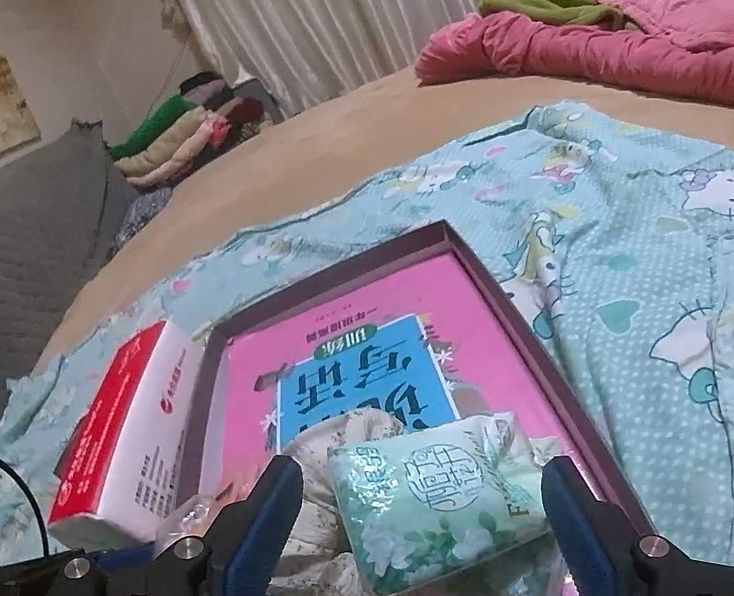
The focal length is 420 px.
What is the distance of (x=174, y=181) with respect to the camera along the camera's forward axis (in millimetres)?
1801

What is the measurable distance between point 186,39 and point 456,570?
3073mm

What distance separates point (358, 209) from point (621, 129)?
33.1 centimetres

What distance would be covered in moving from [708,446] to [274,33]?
2939 mm

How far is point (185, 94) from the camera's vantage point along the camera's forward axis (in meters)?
2.10

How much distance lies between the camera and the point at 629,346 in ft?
0.65

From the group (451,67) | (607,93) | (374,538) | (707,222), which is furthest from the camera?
(451,67)

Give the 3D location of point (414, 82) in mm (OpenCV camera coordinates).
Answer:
(128, -700, 1231)

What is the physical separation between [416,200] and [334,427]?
355mm

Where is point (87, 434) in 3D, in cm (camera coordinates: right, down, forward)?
(-19.6, 8.4, 23.3)

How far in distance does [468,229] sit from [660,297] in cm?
19.7

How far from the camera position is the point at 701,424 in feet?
0.47

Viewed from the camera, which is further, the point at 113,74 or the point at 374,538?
the point at 113,74

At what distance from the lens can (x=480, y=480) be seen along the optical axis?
0.12 meters

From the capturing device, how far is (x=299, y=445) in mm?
151

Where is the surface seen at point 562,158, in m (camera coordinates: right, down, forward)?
(0.206, -0.158, 0.407)

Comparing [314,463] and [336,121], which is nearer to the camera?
[314,463]

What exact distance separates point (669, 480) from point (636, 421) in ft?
0.12

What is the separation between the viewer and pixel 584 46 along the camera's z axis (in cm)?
58.7

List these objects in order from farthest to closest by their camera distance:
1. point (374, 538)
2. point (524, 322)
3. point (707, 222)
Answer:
point (707, 222), point (524, 322), point (374, 538)

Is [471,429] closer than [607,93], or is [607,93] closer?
[471,429]

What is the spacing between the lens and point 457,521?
4.38 inches

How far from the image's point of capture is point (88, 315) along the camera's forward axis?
2.663 ft
